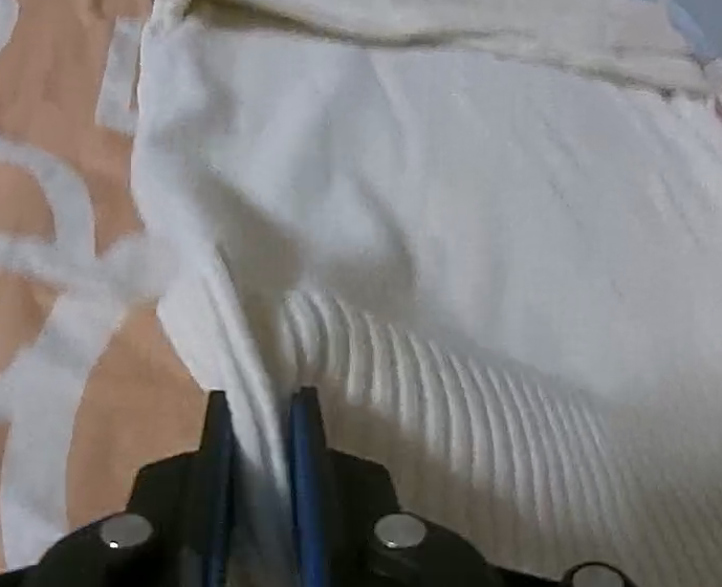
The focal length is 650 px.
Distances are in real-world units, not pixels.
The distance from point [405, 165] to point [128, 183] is 122 mm.
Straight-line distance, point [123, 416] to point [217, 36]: 214 mm.
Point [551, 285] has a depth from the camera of 254 mm.
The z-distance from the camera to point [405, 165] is 283 mm.
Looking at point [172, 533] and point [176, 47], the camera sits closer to point [172, 533].
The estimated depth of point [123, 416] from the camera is 196 mm.
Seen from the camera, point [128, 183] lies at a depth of 261 mm.
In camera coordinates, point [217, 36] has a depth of 316 mm.
